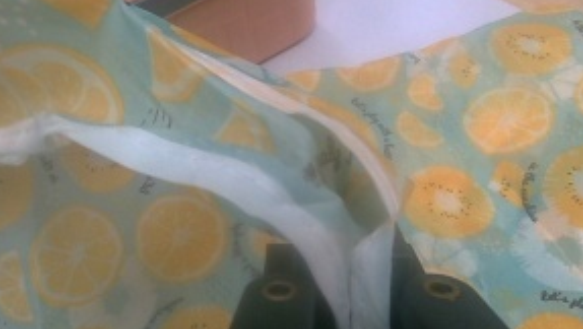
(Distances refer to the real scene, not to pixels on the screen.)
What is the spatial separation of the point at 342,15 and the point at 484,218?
20.2cm

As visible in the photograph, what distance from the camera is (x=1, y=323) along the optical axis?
0.707 ft

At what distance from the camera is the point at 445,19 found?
32.9 centimetres

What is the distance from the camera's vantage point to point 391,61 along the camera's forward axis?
11.75 inches

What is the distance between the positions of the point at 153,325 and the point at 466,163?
0.188 metres

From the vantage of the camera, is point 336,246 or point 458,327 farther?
point 336,246

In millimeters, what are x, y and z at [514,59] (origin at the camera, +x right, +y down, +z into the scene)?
(139, -65, 278)

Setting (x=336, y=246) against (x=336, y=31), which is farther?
(x=336, y=31)

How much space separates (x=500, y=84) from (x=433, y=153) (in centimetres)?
6.5

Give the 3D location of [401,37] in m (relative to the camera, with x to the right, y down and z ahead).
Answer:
(0.080, -0.092, 0.326)

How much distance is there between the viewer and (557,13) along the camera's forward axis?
0.965 ft

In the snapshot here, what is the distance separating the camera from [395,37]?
1.073 feet

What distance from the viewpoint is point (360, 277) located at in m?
0.081

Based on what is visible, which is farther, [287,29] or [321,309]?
[287,29]

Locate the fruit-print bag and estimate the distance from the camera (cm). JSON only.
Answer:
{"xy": [514, 155], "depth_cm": 24.1}

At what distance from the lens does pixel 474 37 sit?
0.974ft

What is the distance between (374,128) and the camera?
0.875ft
